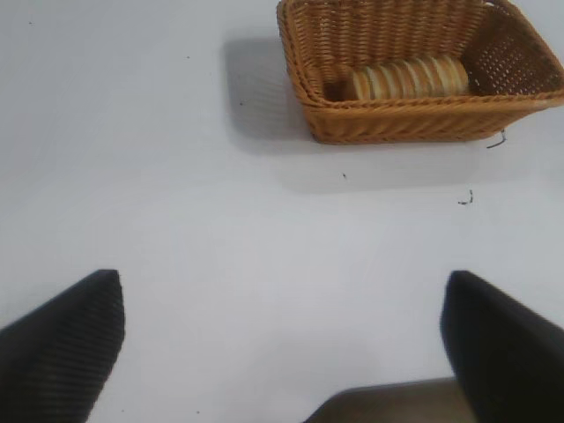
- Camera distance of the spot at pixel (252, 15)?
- 56.0 centimeters
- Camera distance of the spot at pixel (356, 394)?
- 31.5 centimeters
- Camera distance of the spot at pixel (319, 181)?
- 42.0 centimeters
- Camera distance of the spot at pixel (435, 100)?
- 38.1 centimeters
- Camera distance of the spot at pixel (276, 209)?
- 39.8 centimeters
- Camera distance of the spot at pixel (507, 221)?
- 41.3 centimeters
